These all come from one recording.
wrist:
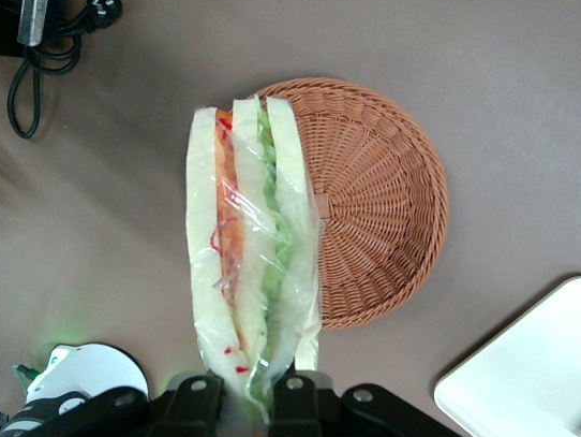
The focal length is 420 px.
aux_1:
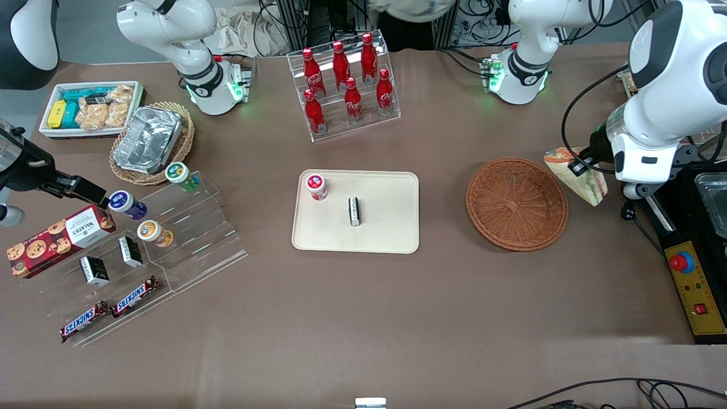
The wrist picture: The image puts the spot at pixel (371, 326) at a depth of 563 mm.
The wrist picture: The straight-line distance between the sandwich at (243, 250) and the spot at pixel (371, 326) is 457 mm.
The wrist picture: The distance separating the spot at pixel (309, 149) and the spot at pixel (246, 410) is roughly 398 mm.
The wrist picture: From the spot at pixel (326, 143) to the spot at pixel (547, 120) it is 246 mm.
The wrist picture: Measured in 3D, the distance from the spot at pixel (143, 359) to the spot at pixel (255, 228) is 586 mm.
